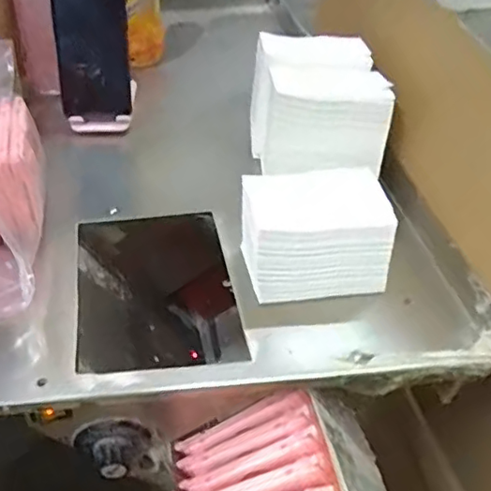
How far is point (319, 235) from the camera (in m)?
0.423
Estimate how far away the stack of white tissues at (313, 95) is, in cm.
56.5
